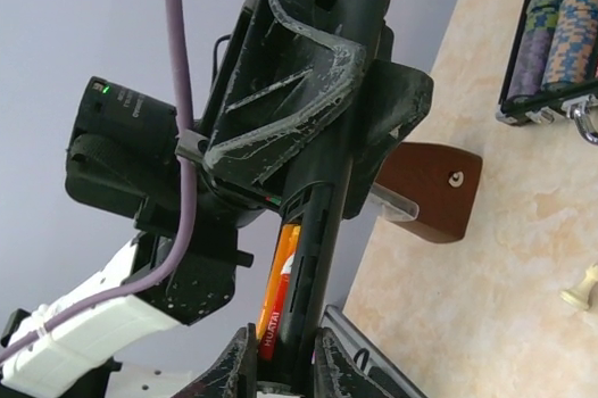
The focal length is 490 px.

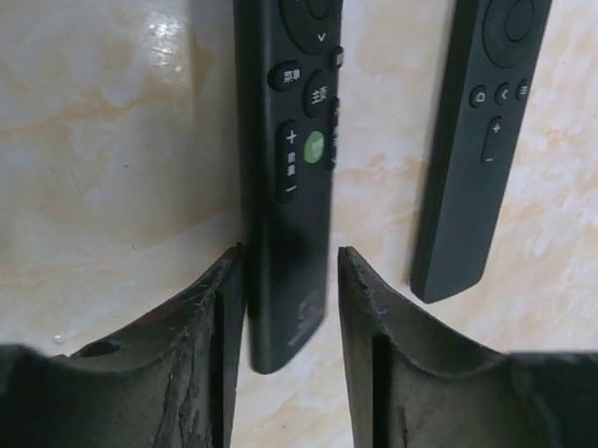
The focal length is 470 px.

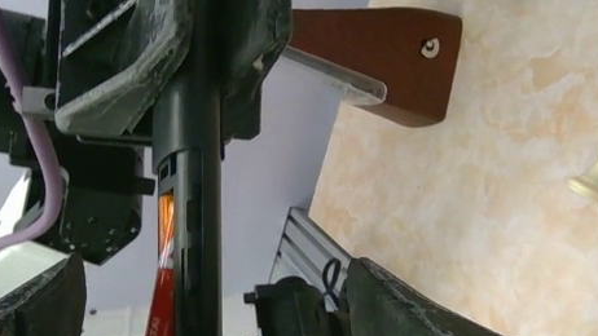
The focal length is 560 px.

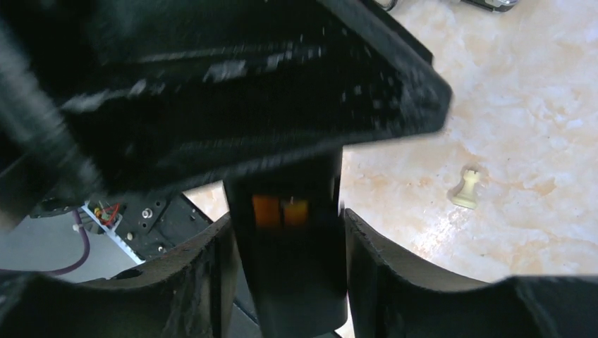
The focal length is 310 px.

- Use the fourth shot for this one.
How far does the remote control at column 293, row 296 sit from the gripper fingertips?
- I'd put it at 0.042 metres.
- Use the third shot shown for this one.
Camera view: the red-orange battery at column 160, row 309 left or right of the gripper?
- Left, no doubt.
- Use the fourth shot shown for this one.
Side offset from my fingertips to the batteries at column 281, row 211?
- Just about 0.002 metres left.
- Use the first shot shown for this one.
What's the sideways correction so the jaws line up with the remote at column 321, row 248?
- 0.010 metres right, roughly.
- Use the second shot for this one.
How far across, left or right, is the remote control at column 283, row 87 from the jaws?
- Roughly 0.001 metres left for the remote control at column 283, row 87.
